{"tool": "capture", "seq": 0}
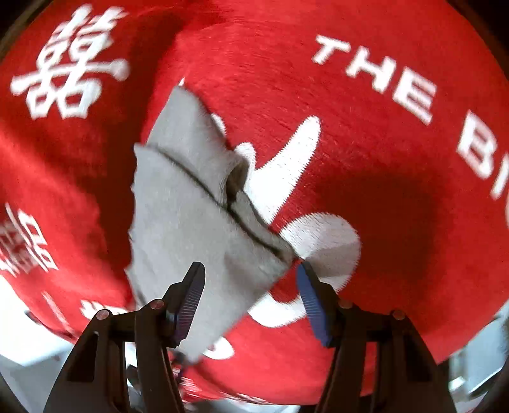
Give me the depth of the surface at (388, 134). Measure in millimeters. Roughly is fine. 93
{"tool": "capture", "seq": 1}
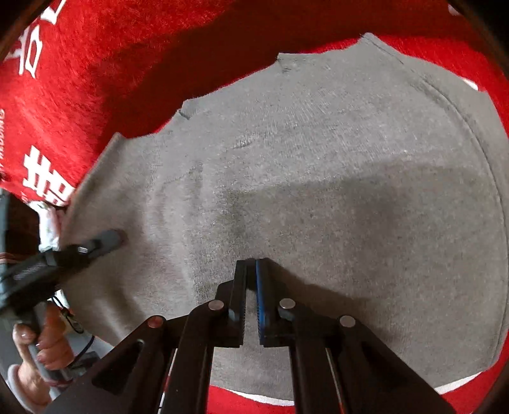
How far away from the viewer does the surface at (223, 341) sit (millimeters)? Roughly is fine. 68
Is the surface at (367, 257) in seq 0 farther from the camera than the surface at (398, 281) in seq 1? Yes
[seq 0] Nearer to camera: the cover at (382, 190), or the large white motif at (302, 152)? cover
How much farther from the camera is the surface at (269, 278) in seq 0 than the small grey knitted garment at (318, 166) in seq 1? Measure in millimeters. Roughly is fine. 26
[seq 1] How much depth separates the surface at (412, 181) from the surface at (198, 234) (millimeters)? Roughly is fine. 60
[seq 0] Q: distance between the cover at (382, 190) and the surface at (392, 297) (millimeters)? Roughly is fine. 75
